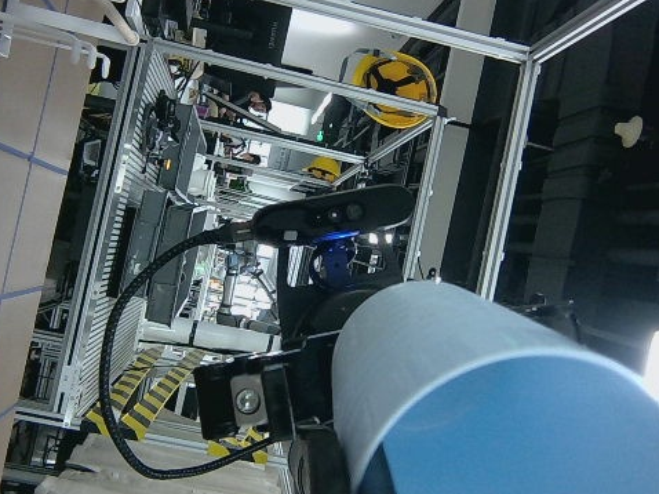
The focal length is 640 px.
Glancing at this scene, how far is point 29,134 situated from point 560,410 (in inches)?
40.46

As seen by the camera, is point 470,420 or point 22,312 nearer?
point 470,420

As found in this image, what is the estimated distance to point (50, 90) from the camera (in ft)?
3.508

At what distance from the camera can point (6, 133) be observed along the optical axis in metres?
0.927

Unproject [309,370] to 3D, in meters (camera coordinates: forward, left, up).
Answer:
(0.255, 0.008, -0.049)

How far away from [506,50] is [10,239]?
0.947 metres

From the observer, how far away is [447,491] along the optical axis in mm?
213

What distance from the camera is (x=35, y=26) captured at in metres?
0.872

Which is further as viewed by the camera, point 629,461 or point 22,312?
point 22,312

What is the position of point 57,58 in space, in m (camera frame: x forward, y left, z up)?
(1.072, 0.470, 0.325)

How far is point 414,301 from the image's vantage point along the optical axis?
18.5 centimetres

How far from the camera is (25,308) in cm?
121.7

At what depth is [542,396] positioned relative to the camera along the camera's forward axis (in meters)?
0.196

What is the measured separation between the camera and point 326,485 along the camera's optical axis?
0.131 m

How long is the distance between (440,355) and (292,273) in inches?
8.97

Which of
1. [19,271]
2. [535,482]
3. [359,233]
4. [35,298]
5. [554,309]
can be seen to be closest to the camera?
[535,482]

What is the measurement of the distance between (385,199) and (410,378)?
8.35 inches

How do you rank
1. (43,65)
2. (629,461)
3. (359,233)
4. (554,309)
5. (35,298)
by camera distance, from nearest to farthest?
(629,461) < (554,309) < (359,233) < (43,65) < (35,298)

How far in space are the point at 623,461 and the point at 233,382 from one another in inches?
5.63

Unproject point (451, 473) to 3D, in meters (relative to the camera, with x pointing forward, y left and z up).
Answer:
(0.215, -0.040, -0.075)

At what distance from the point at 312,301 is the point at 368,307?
11.8cm

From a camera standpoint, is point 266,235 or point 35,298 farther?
point 35,298

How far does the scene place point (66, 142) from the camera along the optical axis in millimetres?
1230
